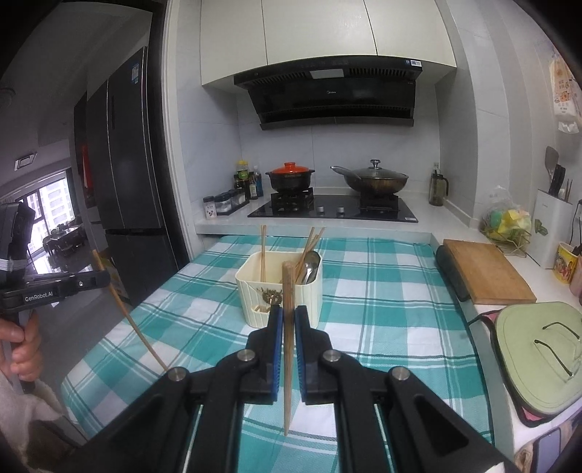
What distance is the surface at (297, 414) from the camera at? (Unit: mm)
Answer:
273 millimeters.
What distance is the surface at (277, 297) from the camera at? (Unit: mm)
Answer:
400 millimeters.
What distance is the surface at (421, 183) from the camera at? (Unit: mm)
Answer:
1112 millimeters.
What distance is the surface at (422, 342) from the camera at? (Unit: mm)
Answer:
356 millimeters.
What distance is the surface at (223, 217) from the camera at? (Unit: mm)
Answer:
1043 millimeters.
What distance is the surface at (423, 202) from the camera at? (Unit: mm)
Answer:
1053 millimeters.
